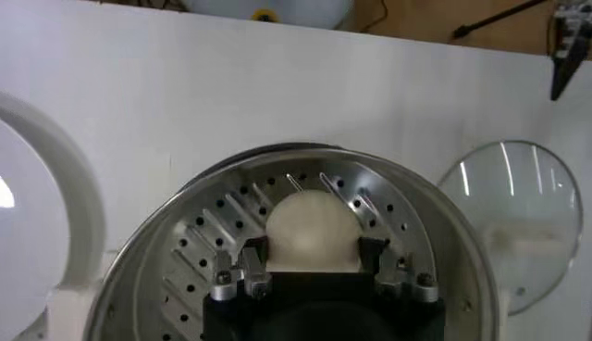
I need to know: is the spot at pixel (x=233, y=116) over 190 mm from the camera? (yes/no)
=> yes
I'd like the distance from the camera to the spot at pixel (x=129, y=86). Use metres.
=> Roughly 0.363 m from the viewpoint.
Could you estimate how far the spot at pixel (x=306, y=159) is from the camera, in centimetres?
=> It's about 25.9 cm away.
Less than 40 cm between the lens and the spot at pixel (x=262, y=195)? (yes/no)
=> yes
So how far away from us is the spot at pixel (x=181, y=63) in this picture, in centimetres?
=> Close to 37.1 cm.
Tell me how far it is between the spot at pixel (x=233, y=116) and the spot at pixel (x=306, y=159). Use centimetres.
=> Somewhere around 16.9 cm.
